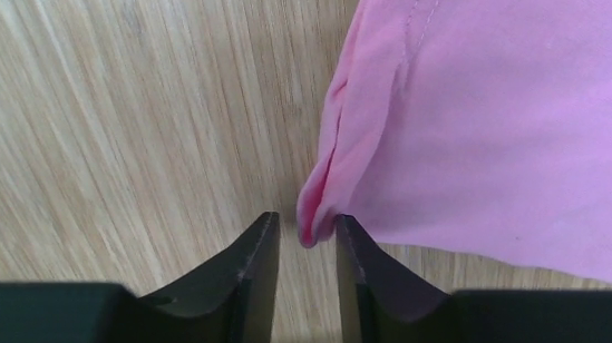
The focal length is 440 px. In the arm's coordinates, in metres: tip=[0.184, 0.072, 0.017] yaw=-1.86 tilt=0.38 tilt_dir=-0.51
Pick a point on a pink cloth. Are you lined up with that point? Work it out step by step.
Pink cloth: at (495, 120)
Going straight down, the gripper lands at: (303, 218)
Gap right in the image ~ 0.063 m
Gap up in the image ~ 0.033 m
Image right, in the arm's axes = (cos(yaw), sin(yaw)) = (cos(-1.86), sin(-1.86)) = (-0.285, -0.958)
Image up, in the arm's axes = (-sin(yaw), cos(yaw)) = (0.958, -0.285)
Move = gap right * image right + gap up * image up = 0.063 * (-0.285, -0.958) + 0.033 * (0.958, -0.285) = (0.014, -0.070) m
Target = tip + move = (0.184, 0.072) + (0.014, -0.070) = (0.198, 0.002) m
Length of the move = sqrt(0.014**2 + (-0.070)**2) = 0.071 m
Lined up (within 0.02 m)? 0.071 >= 0.02, so no
